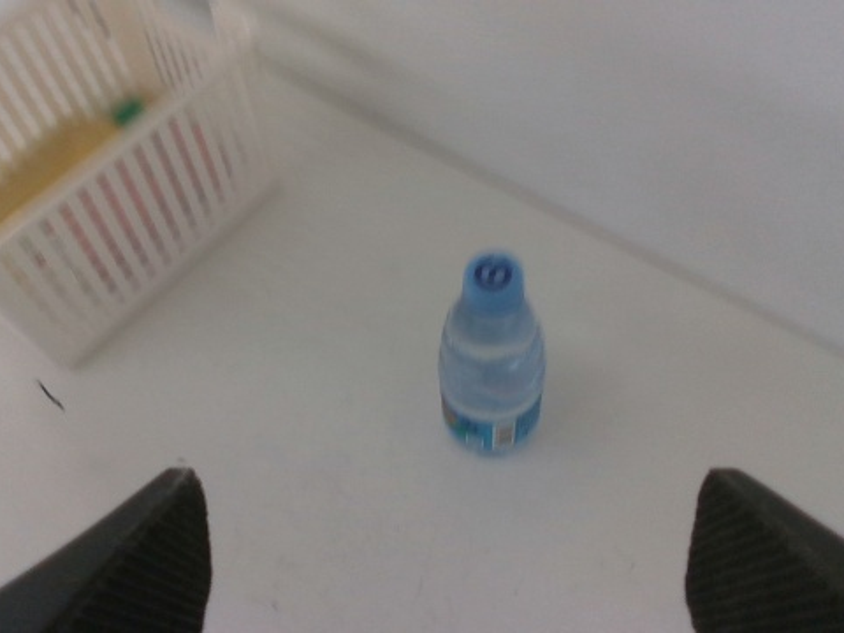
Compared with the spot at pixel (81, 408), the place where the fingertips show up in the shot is lower.
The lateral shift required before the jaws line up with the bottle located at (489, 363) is 37 mm to the right.
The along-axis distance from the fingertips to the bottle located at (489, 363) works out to 287 mm.
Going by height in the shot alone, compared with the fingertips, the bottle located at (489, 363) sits higher.
